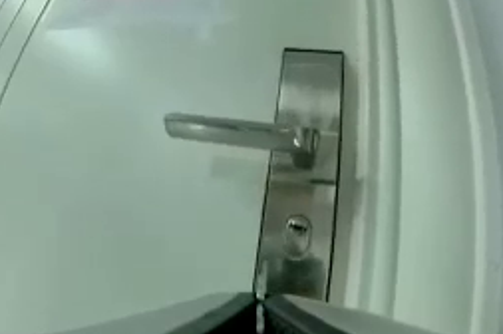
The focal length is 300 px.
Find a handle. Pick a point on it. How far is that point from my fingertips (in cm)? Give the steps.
Where the fingertips would meet: at (244, 279), depth ≈ 10.7 cm
Handle: at (297, 142), depth ≈ 23.8 cm
Forward = object depth − fingertip depth = 23.8 − 10.7 = 13.1 cm
Right of the fingertips ≈ 3.4 cm
Down from the fingertips ≈ -5.0 cm
Straight-line distance = √(forward² + right² + down²) = √(13.1² + 3.4² + (-5.0)²) = 14.4 cm
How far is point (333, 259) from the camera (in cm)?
25.3
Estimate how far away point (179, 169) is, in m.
0.309
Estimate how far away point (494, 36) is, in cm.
28.1
